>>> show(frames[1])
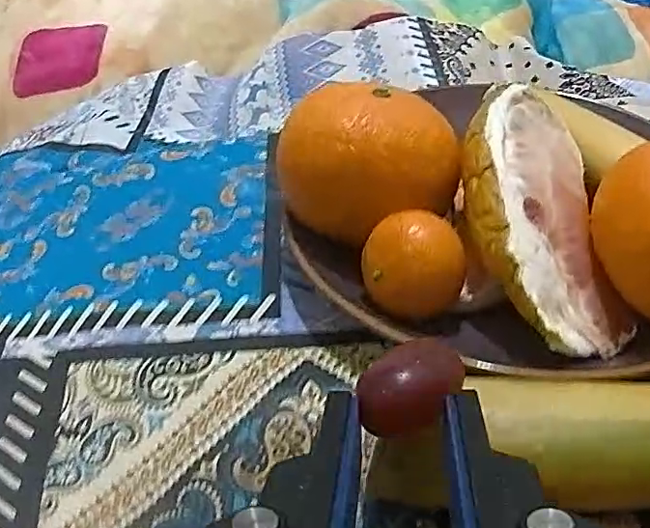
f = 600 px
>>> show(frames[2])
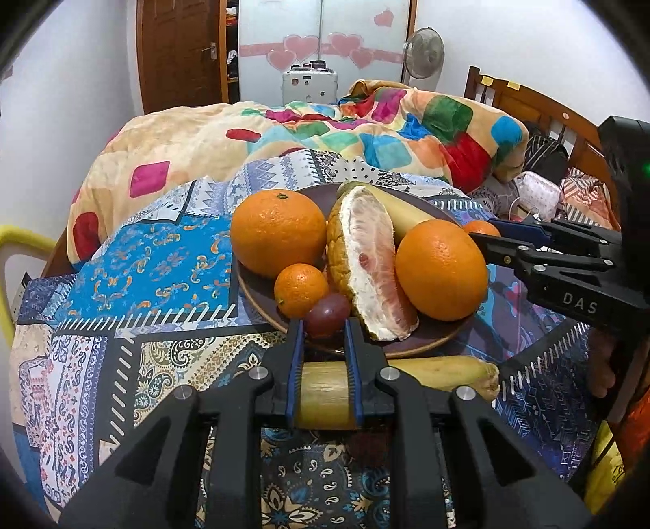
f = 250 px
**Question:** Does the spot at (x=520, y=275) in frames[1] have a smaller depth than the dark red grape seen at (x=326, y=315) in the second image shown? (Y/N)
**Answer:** N.

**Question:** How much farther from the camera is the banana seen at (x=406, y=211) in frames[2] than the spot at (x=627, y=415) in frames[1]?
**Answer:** 2.5 inches.

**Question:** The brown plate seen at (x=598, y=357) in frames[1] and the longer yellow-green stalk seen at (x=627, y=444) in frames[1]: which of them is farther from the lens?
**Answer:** The brown plate.

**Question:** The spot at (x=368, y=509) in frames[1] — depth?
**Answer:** Around 6.0 inches.

